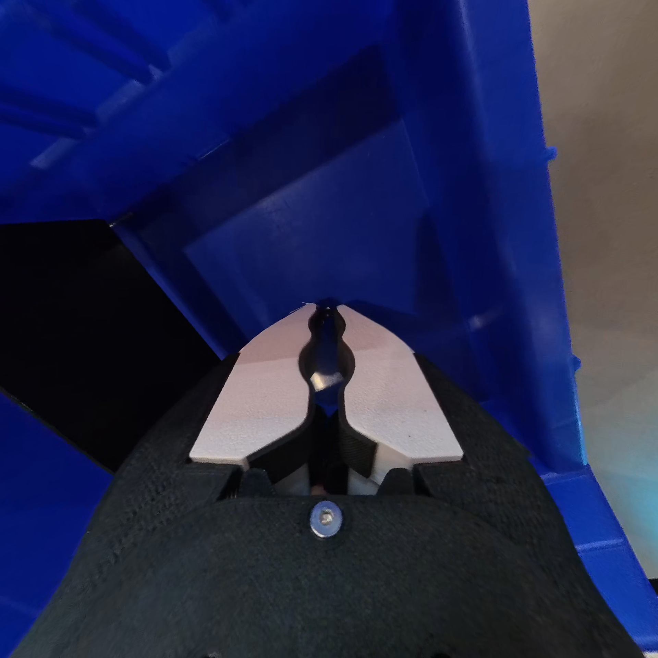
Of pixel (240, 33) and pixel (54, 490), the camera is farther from pixel (54, 490).
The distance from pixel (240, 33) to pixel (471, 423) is 0.111 meters.
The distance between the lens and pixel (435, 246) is 0.128 meters.
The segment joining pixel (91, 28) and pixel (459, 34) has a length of 0.074 meters.
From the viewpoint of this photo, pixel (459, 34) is 0.062 meters away.
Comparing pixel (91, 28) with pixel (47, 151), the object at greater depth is pixel (47, 151).
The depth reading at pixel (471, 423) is 0.071 meters.
